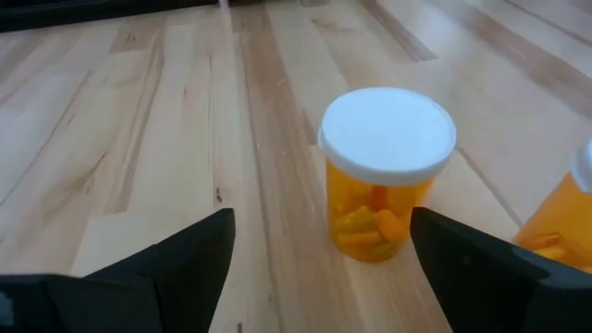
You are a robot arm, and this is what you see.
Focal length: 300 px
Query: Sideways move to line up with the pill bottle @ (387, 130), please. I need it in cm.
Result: right 1.9 cm
